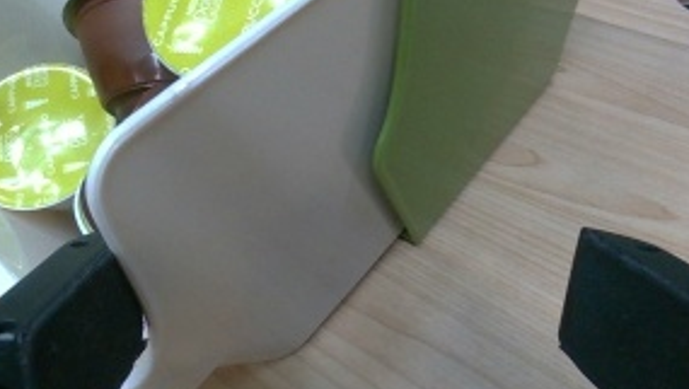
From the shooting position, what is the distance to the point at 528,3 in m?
0.18

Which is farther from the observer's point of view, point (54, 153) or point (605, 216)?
point (605, 216)

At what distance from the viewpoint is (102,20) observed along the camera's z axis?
14.1 centimetres

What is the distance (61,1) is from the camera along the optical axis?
6.81 inches

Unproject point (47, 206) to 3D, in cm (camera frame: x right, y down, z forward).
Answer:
(-8.7, 0.3, 14.6)

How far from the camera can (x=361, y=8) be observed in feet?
0.29

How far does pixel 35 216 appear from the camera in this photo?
14.9cm

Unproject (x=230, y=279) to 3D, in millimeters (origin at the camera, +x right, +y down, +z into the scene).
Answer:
(-21, 16, 97)

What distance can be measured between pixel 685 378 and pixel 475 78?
0.11 m

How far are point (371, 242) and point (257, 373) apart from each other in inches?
2.18

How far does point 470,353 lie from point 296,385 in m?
0.06

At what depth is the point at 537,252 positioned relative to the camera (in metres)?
0.19

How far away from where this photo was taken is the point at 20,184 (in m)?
0.15

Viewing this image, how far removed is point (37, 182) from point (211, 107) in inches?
4.15

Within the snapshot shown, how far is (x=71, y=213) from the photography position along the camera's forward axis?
0.509 ft

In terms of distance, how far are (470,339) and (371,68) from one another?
0.10 metres

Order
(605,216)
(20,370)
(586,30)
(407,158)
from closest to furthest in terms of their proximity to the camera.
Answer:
(20,370) < (407,158) < (605,216) < (586,30)

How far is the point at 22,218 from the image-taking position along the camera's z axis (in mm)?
152

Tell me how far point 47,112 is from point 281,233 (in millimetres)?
103

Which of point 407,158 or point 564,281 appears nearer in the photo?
point 407,158

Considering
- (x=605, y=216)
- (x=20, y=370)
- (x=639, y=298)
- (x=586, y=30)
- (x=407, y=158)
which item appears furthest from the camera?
(x=586, y=30)

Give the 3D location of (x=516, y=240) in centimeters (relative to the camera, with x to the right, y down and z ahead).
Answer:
(6.2, 1.7, 19.6)

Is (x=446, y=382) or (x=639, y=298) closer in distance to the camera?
(x=639, y=298)
